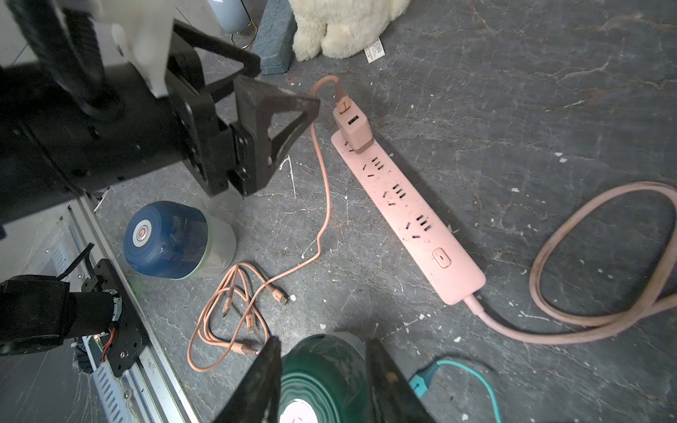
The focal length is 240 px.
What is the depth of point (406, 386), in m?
0.07
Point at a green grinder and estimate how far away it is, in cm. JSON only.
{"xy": [323, 392], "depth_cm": 16.3}
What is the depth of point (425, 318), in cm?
25.1
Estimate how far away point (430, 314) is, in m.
0.25
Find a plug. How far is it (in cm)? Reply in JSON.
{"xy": [351, 119], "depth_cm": 25.7}
